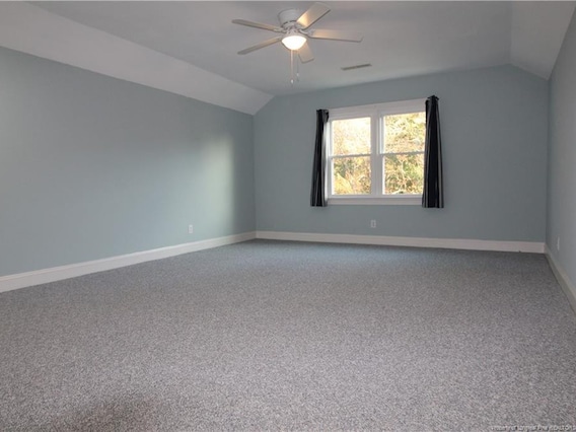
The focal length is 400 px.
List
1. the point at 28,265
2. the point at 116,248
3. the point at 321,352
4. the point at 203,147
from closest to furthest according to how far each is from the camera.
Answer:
the point at 321,352 < the point at 28,265 < the point at 116,248 < the point at 203,147

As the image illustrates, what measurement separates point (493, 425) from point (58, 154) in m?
4.27

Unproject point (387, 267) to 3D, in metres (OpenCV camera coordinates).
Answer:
(1.10, 0.56, 4.40)

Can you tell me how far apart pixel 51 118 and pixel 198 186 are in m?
2.35

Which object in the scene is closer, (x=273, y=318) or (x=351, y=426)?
(x=351, y=426)

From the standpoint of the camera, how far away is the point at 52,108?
3.96 meters

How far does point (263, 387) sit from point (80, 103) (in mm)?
3867

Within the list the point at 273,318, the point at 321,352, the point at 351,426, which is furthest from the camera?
the point at 273,318

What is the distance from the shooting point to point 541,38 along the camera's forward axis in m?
3.92

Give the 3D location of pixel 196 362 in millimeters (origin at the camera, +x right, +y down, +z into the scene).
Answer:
(-459, 732, 1965)

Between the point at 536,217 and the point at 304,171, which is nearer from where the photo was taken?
the point at 536,217

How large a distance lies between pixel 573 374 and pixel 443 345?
1.84 ft

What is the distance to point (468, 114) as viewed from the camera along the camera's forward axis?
5581mm

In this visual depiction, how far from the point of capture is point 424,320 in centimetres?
258

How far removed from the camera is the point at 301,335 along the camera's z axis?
7.68 feet

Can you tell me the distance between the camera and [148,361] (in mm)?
1979

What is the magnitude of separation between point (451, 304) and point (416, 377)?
1.30 m

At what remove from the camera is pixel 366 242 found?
6362 millimetres

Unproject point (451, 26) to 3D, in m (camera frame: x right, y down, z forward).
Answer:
(1.63, -1.88, 3.99)

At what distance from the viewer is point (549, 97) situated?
5.01 metres

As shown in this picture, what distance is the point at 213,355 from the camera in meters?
2.05

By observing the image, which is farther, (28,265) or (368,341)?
(28,265)

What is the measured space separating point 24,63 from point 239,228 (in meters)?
3.98
